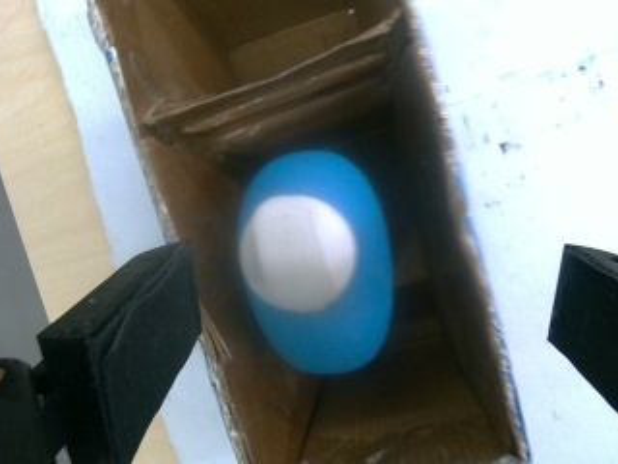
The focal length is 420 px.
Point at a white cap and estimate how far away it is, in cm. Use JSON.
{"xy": [298, 254], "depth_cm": 11.2}
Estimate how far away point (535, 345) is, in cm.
29.9
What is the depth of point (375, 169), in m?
0.30
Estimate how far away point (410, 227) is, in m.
0.30
